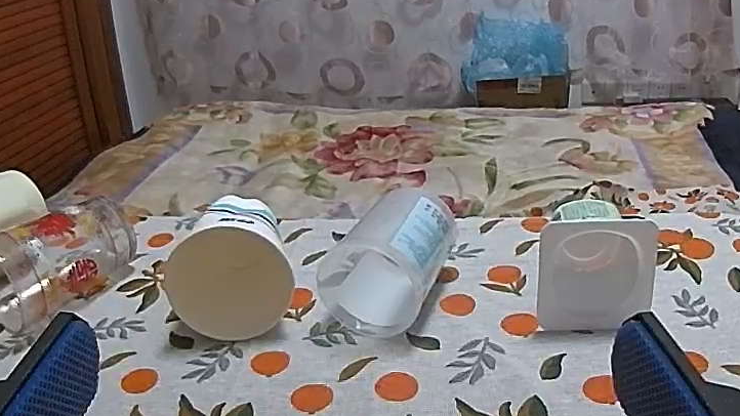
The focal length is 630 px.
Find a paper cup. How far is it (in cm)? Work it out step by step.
Position in the image: (230, 279)
Edges: (189, 233), (284, 313)
Span in the image = sqrt((284 - 189)^2 + (313 - 233)^2) = 124 px
Real span: about 6.8 cm
Depth = focal length * real span / span in the image = 630 * 6.8 / 124 = 34.5 cm
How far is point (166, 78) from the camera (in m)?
2.443
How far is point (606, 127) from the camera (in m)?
1.358
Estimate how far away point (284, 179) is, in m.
1.253
